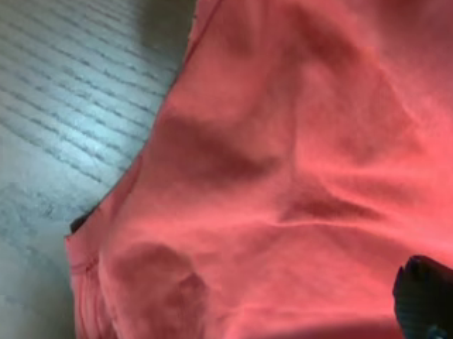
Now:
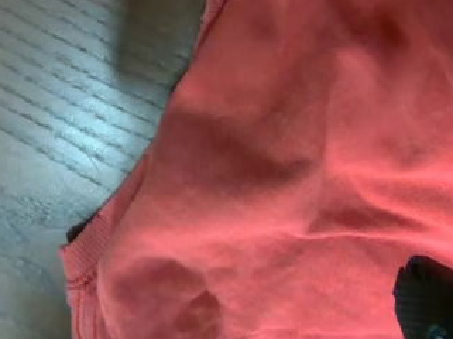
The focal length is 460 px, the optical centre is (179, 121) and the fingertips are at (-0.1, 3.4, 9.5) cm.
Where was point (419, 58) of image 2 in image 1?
[370, 71]
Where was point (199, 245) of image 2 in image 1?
[187, 232]
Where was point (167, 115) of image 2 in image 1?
[159, 119]
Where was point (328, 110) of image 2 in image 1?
[295, 115]
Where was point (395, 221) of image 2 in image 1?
[356, 211]
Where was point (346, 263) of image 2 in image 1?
[315, 248]
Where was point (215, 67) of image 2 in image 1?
[200, 78]
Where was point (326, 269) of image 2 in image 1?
[298, 253]
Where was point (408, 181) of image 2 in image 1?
[365, 176]
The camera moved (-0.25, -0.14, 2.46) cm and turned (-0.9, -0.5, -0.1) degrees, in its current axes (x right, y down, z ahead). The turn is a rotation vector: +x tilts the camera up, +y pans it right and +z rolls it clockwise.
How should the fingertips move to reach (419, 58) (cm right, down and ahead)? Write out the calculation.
Same point in image 1: (370, 71)
Lens distortion: small
Without the rotation = (370, 71) rotated by (0.9, 0.5, 0.1) degrees = (375, 64)
Shift in x = 375 - 419 = -44 px
Pixels from centre = 375 - 179 = 196 px
Depth = (focal length · move right - pixels from centre · move ahead) / shift = (460 · (-0.25) - 196 · 2.46) / (-44) = (-115 - 482.16) / (-44) = -597.16 / (-44) = 13.6 cm
Right of the camera = (x - centre x) · depth / focal length = (419 - 179) · 13.6 / 460 = 7.1 cm
Down from the camera = (y - centre y) · depth / focal length = (58 - 121) · 13.6 / 460 = -1.9 cm
Offset = (right, down, depth) - fingertips = (7.1, -1.9, 13.6) - (-0.1, 3.4, 9.5) = (7.2, -5.3, 4.1) cm
Between the fingers? no
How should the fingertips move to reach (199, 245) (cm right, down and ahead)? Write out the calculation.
Same point in image 1: (187, 232)
Lens distortion: small
Without the rotation = (187, 232) rotated by (0.9, 0.5, 0.1) degrees = (191, 224)
Shift in y = 224 - 245 = -21 px
Pixels from centre = 224 - 121 = 103 px
Depth = (focal length · move down - pixels from centre · move ahead) / shift = (460 · (-0.14) - 103 · 2.46) / (-21) = (-64.4 - 253.38) / (-21) = -317.78 / (-21) = 15.1 cm
Right of the camera = (x - centre x) · depth / focal length = (199 - 179) · 15.1 / 460 = 0.7 cm
Down from the camera = (y - centre y) · depth / focal length = (245 - 121) · 15.1 / 460 = 4.1 cm
Offset = (right, down, depth) - fingertips = (0.7, 4.1, 15.1) - (-0.1, 3.4, 9.5) = (0.8, 0.7, 5.6) cm
Between the fingers? no
